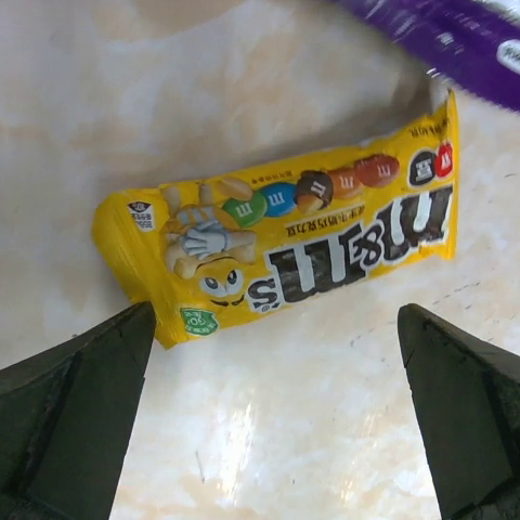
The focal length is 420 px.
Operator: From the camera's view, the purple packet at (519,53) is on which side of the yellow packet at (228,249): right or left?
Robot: Right
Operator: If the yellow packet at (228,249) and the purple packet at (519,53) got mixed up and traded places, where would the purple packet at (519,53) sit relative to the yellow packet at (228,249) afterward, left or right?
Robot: Left
